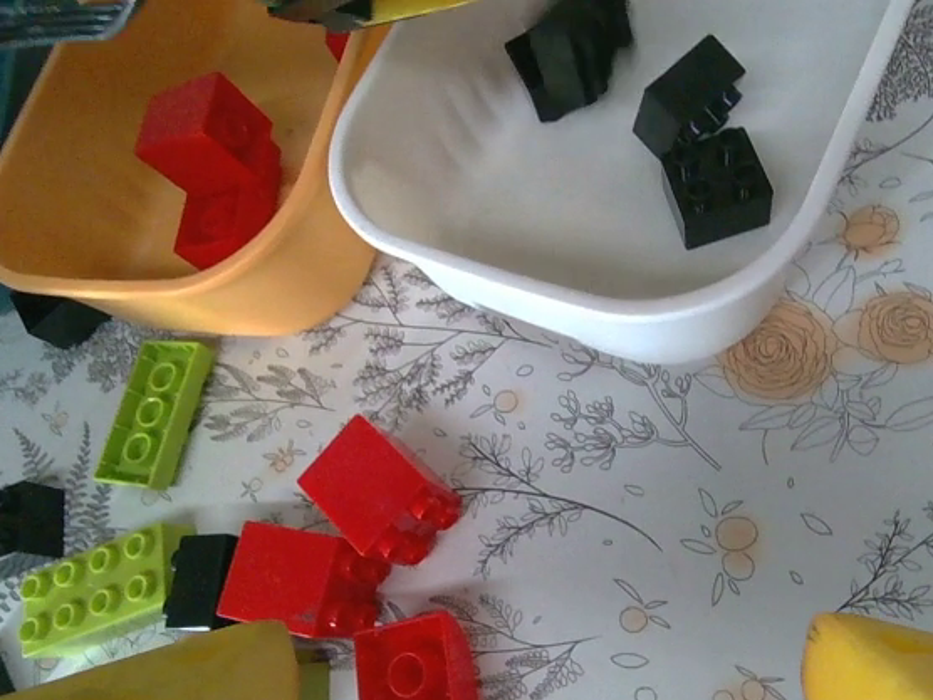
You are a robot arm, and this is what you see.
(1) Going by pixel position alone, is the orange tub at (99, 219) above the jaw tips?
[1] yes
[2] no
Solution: [1]
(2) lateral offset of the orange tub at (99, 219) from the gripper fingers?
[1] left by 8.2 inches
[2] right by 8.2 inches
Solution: [1]
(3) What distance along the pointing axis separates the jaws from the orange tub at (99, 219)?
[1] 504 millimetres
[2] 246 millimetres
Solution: [2]
